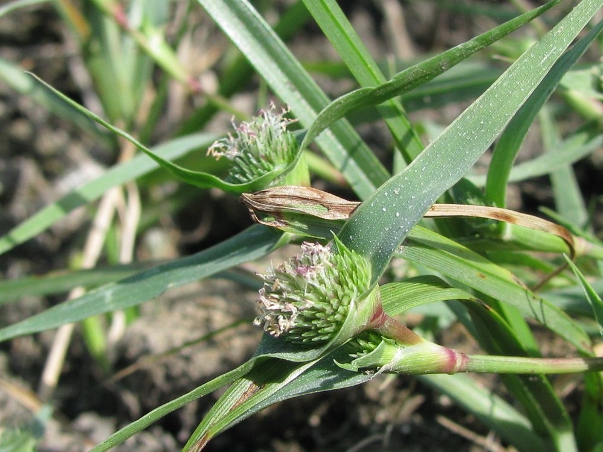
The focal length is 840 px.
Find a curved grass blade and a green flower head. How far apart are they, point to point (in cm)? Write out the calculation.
Curved grass blade: pixel (182, 171), depth ≈ 9.7 cm
Green flower head: pixel (318, 296), depth ≈ 8.7 cm
Offset across the image ≈ 2.1 cm
Depth offset = 9.7 − 8.7 = 1.0 cm
Total distance = √(offset across the image² + depth offset²) = √(2.1² + 1.0²) = 2.3 cm
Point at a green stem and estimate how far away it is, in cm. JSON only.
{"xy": [394, 329], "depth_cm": 9.1}
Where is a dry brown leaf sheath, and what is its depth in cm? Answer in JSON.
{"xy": [347, 207], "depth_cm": 9.6}
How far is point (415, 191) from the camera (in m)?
0.089
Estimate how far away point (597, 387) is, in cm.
11.2
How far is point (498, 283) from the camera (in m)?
0.102
